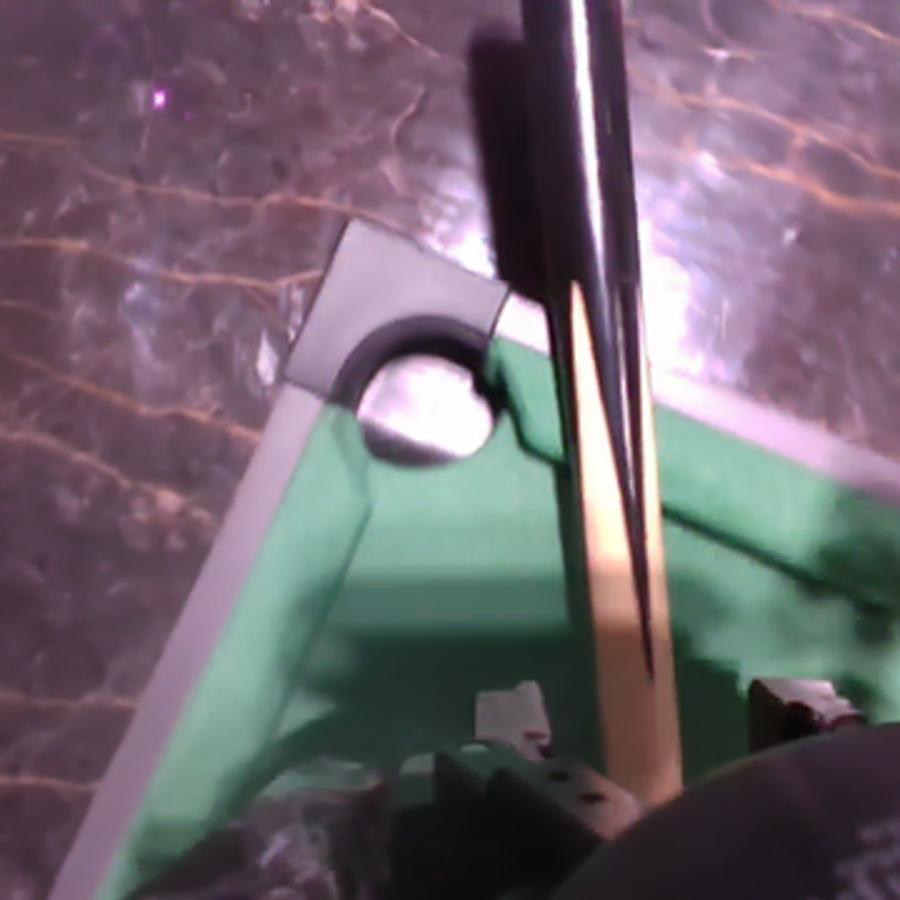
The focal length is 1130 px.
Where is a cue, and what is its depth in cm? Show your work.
Position in the image: (626, 533)
Edge pixels: (562, 404), (647, 397)
Apparent span = sqrt((647 - 562)^2 + (404 - 397)^2) = 85 px
Actual span ≈ 1.7 cm
Depth = focal length * actual span / apparent span = 1130 * 1.7 / 85 = 22.6 cm
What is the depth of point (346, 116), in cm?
31.7
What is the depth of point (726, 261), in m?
0.314
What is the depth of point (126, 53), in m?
0.318
